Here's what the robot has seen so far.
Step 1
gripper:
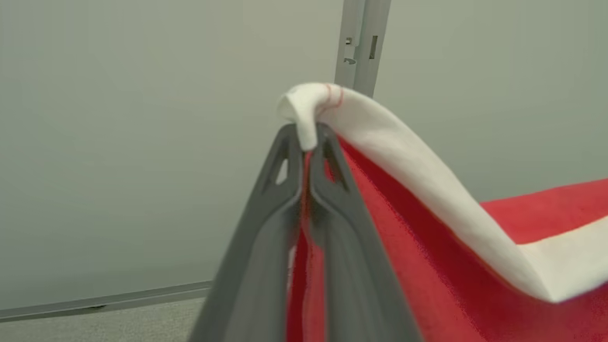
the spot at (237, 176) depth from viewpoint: 56.3 centimetres.
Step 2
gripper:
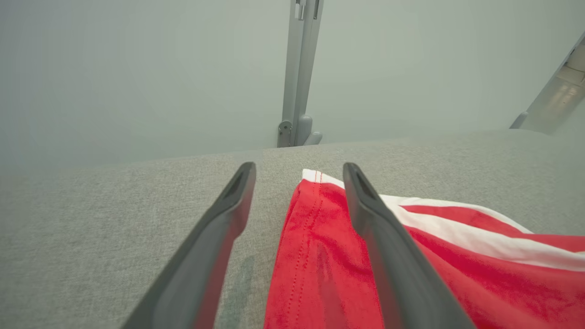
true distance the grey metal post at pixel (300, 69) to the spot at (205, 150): 30.1 centimetres.
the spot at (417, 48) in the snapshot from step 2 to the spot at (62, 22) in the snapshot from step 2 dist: 72.3 centimetres.
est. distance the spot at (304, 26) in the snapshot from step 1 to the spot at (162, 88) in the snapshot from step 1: 19.6 centimetres.
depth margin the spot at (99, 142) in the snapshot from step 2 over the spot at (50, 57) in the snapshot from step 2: 11.3 centimetres.
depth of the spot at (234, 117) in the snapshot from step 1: 51.0 centimetres.
